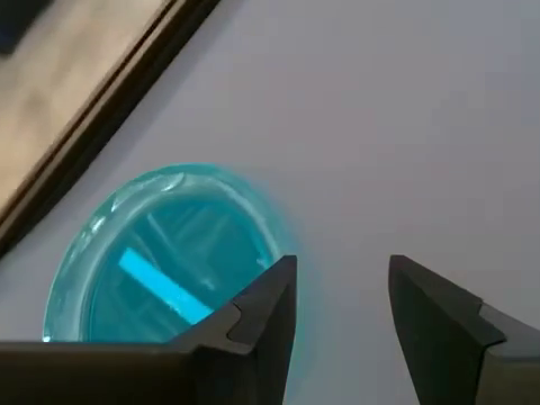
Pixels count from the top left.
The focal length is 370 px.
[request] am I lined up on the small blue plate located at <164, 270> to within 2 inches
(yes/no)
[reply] no
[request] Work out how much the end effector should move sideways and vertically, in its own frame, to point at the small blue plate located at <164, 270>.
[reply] left 3.6 inches / down 2.0 inches
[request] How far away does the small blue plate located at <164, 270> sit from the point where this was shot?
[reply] 8.2 inches
